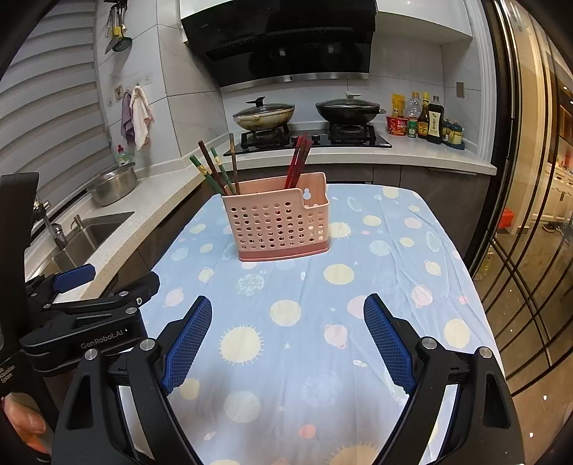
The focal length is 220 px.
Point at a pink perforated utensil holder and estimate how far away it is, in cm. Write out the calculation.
Position in the image: (275, 223)
Endpoints: (230, 224), (328, 212)
Size in the image = √((328 − 230)² + (224 − 212)²) = 99 px
Actual size ≈ 16.6 cm
Distance from the camera = focal length × actual size ÷ size in the image = 220 × 16.6 ÷ 99 = 36.9 cm
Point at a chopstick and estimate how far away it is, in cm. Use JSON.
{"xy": [229, 186], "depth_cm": 38.0}
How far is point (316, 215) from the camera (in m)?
0.366
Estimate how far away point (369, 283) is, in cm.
36.1
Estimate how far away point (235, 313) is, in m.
0.341
